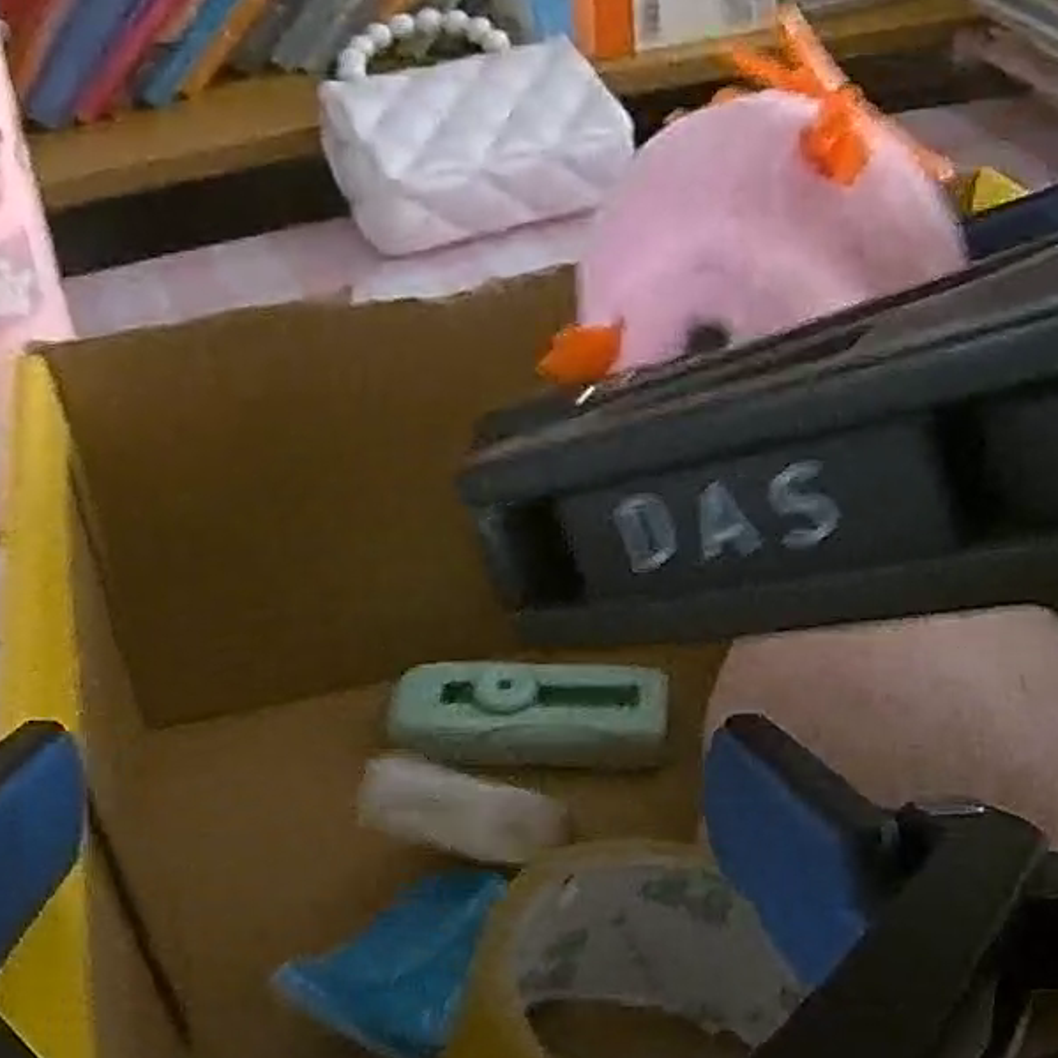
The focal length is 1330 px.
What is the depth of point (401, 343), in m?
0.296
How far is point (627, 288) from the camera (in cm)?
17.3
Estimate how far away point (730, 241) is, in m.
0.166
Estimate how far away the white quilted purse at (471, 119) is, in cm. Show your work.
True size: about 13.1 cm
Opposite edges: (323, 152), (609, 90)
Size in pixels = sqrt((609 - 323)^2 + (152 - 90)^2) = 293 px
Depth = focal length * true size / size in pixels = 1330 * 13.1 / 293 = 59.5 cm
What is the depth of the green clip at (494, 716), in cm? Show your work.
True size: about 6.8 cm
Opposite edges: (387, 716), (670, 716)
Size in pixels = 670 - 387 = 283 px
Depth = focal length * true size / size in pixels = 1330 * 6.8 / 283 = 32.0 cm
